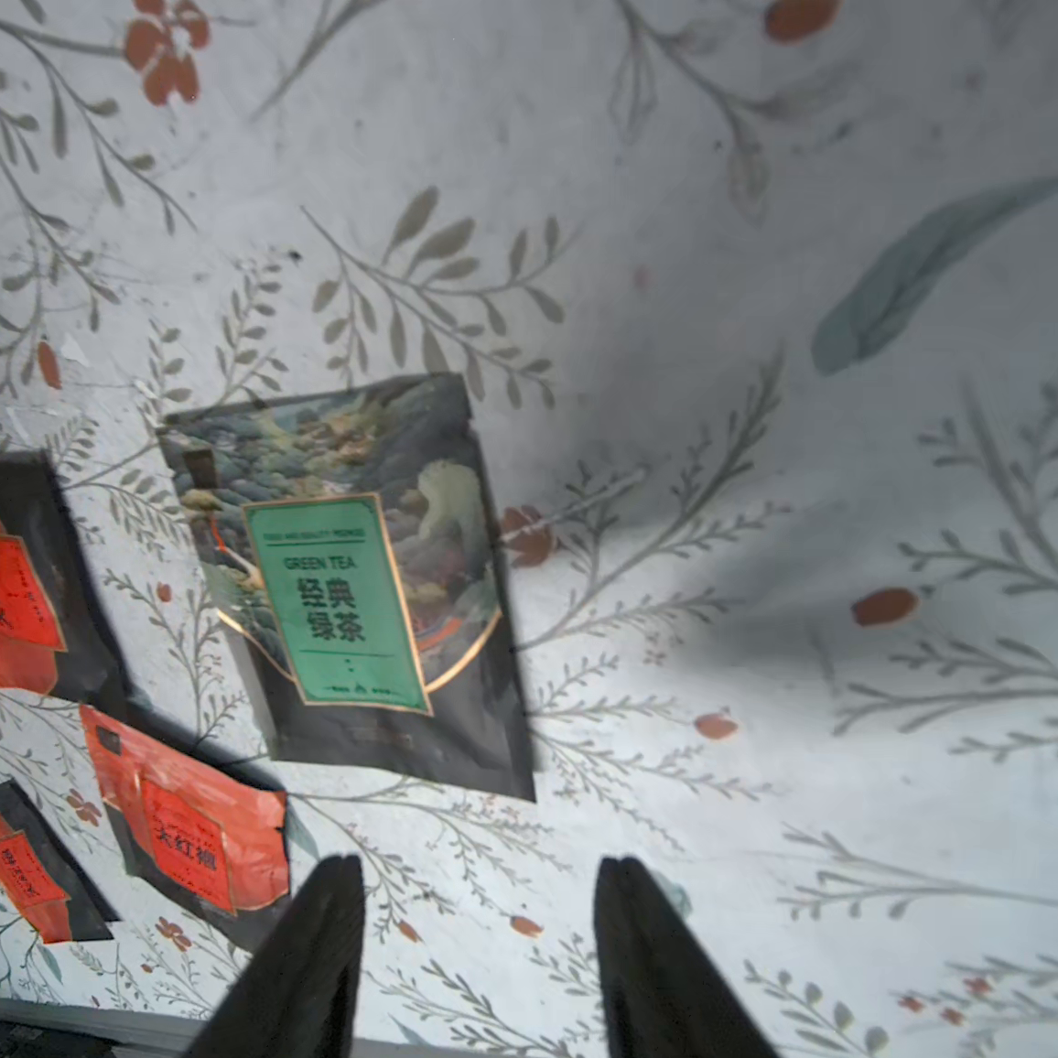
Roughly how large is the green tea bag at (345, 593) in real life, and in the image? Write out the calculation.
Physical span ≈ 9.2 cm
Edges: (311, 397), (376, 766)
Apparent span = sqrt((376 - 311)^2 + (766 - 397)^2) = 375 px
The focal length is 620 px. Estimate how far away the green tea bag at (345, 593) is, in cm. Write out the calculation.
Distance = focal length * physical span / apparent span = 620 * 9.2 / 375 = 15.2 cm
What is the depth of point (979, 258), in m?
0.08
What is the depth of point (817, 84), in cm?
8.2
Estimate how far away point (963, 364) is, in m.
0.09
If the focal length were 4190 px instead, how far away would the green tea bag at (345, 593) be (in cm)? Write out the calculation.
Distance = focal length * physical span / apparent span = 4190 * 9.2 / 375 = 102.8 cm
